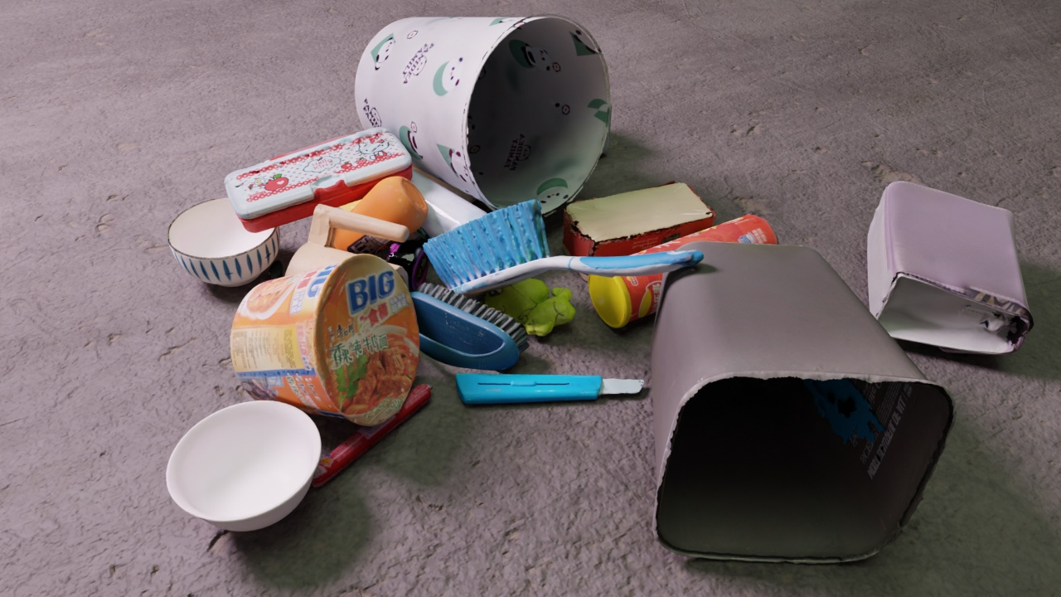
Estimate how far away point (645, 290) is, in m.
0.805
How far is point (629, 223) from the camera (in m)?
0.860
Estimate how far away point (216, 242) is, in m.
0.823
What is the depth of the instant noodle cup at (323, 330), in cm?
68.9
